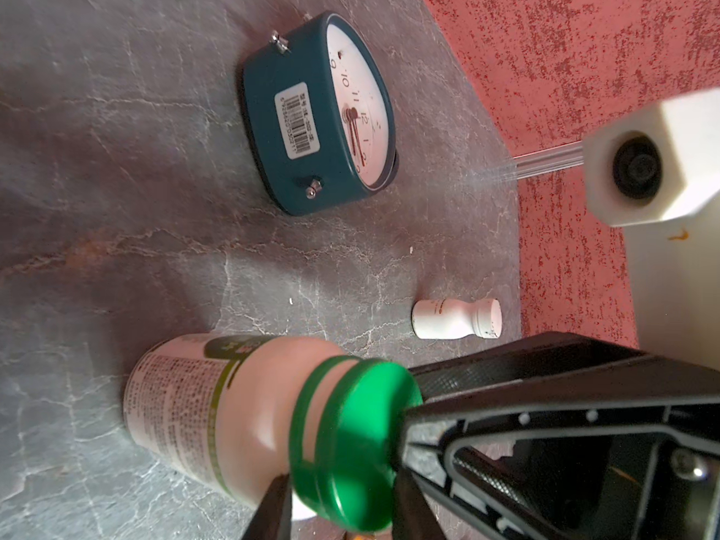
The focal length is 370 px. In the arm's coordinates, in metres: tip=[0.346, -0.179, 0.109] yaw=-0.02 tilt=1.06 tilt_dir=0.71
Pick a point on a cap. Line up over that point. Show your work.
Cap: at (350, 438)
Going straight down, the gripper lands at: (339, 496)
Gap right in the image ≈ -0.003 m
Gap up in the image ≈ 0.015 m
Image right, in the arm's axes = (cos(yaw), sin(yaw)) = (cos(-0.02), sin(-0.02)) = (1.000, -0.020)
Image up, in the arm's axes = (-sin(yaw), cos(yaw)) = (0.020, 1.000)
Move = gap right × image right + gap up × image up = -0.003 × (1.000, -0.020) + 0.015 × (0.020, 1.000) = (-0.003, 0.015) m
Goal = tip + move = (0.346, -0.179) + (-0.003, 0.015) = (0.343, -0.164) m
Length of the move = √((-0.003)² + 0.015²) = 0.015 m
Lined up to begin with (within 0.02 m)? 0.015 < 0.02, so yes
